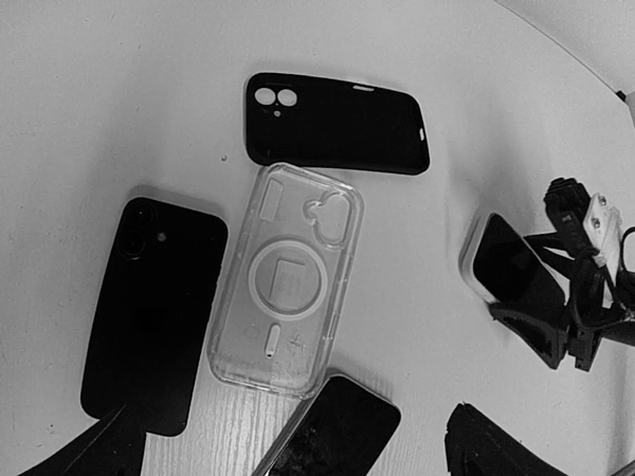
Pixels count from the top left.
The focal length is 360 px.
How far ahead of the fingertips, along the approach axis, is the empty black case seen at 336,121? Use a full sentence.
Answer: In the gripper's forward direction, the gap from the tips to the empty black case seen at 336,121 measures 8.8 inches.
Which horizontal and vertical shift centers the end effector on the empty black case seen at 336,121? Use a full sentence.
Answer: Getting the TCP in line with the empty black case seen at 336,121 takes 1.3 inches right and 2.4 inches up.
